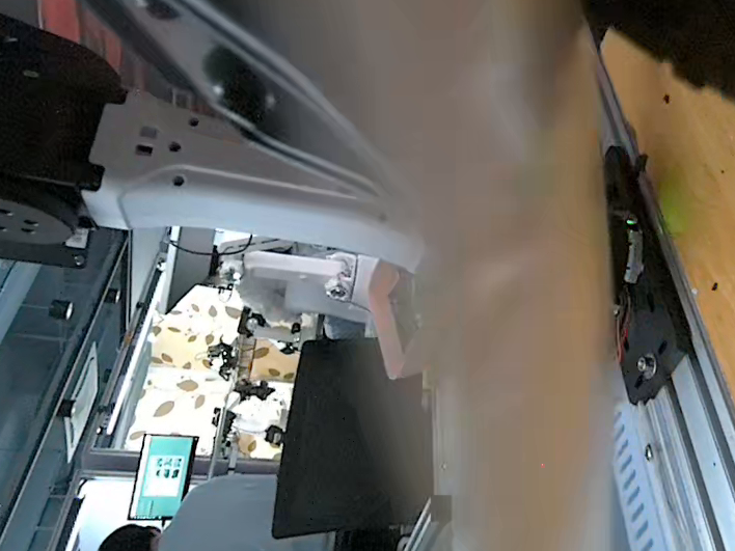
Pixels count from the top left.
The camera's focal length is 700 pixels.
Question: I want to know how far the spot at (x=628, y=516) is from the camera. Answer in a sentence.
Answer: The depth at the spot at (x=628, y=516) is 44.5 cm.

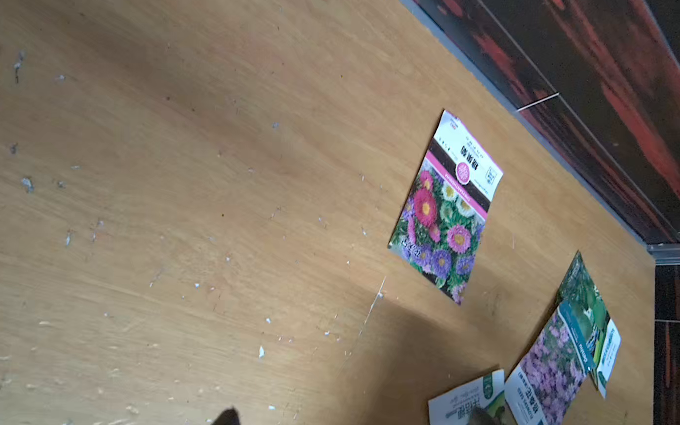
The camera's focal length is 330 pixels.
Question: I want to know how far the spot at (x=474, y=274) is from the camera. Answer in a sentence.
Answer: The depth at the spot at (x=474, y=274) is 36.9 cm.

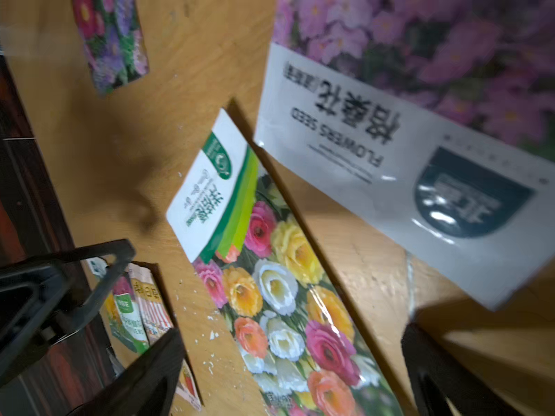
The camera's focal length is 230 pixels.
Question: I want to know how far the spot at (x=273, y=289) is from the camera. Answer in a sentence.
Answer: The depth at the spot at (x=273, y=289) is 14.0 cm.

